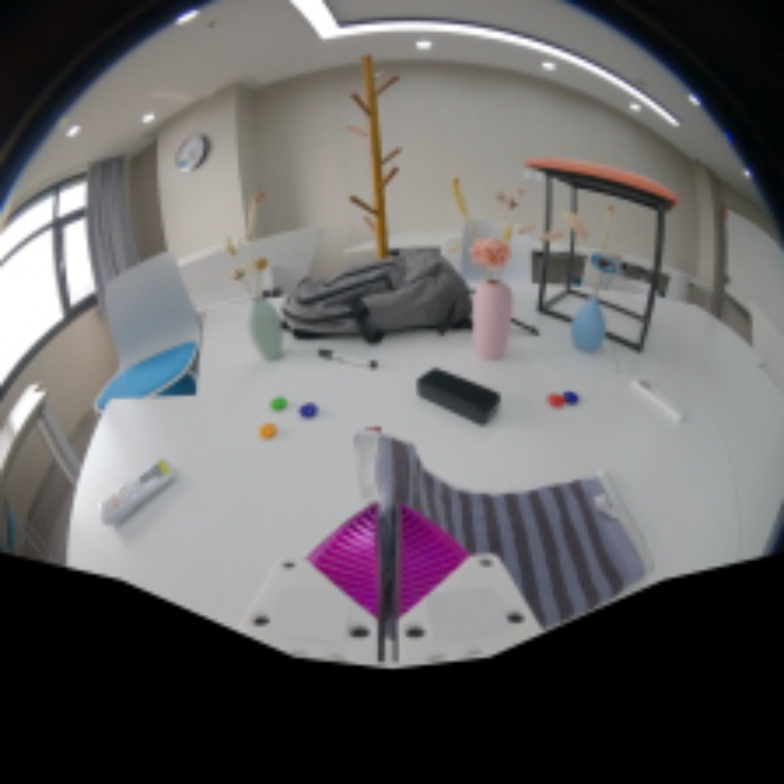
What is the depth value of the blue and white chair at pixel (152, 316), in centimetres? 86.9 centimetres
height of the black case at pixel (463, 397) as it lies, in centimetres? 3.4 centimetres
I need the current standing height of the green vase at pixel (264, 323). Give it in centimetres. 13.6 centimetres
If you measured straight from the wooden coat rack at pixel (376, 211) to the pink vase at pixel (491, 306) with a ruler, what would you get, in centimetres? 79.9 centimetres
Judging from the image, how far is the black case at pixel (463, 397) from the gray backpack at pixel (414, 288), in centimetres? 32.4 centimetres
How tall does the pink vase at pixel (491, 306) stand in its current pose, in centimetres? 14.8 centimetres
